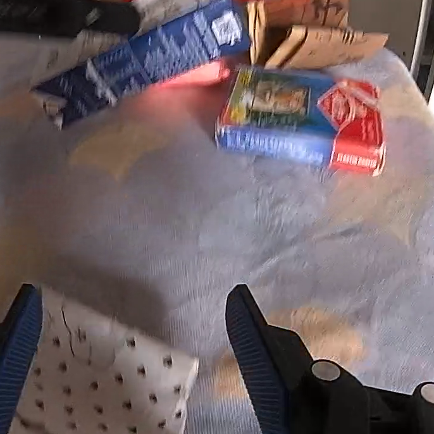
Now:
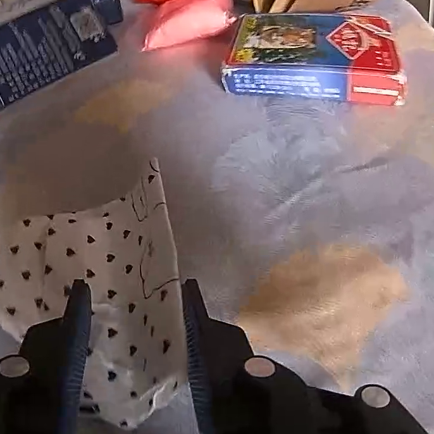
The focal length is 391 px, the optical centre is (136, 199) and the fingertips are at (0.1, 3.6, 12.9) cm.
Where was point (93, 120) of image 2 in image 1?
[89, 164]
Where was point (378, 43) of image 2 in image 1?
[364, 112]
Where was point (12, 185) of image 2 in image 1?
[11, 220]
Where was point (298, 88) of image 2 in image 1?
[285, 151]
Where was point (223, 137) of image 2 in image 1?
[211, 195]
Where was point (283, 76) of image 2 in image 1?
[273, 139]
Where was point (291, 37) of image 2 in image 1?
[284, 98]
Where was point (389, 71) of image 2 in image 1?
[371, 143]
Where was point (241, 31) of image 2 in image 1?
[236, 86]
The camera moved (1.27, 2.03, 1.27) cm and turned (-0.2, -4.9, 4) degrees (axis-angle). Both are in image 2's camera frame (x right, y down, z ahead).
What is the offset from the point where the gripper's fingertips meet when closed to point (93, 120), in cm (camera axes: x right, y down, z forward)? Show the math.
In image 1: (89, 164)
Lens distortion: small
Corrected for the turn = (89, 164) rotated by (0.2, 4.9, -4) degrees = (120, 165)
Parallax in y = 165 - 120 = 45 px
Pixels from centre = 165 - 199 = -34 px
Depth = (focal length × move down - pixels from centre × move ahead) / parallax = (391 × 2.03 - (-34) × 1.27) / 45 = (793.73 - (-43.18)) / 45 = 836.91 / 45 = 18.6 cm
Right of the camera = (x - centre x) × depth / focal length = (93 - 136) × 18.6 / 391 = -2.0 cm
Down from the camera = (y - centre y) × depth / focal length = (120 - 199) × 18.6 / 391 = -3.8 cm
From the fingertips = (right, down, depth) - fingertips = (-2.0, -3.8, 18.6) - (0.1, 3.6, 12.9) = (-2.1, -7.4, 5.7) cm
Between the fingers? no
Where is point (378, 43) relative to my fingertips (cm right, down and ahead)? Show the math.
In image 1: (364, 112)
Lens distortion: too large to triangulate
Depth by eye ≈ 15.1 cm
Right of the camera ≈ 11.7 cm
Down from the camera ≈ -7.5 cm
From the fingertips = (right, down, depth) - fingertips = (11.7, -7.5, 15.1) - (0.1, 3.6, 12.9) = (11.6, -11.1, 2.2) cm
Between the fingers? no
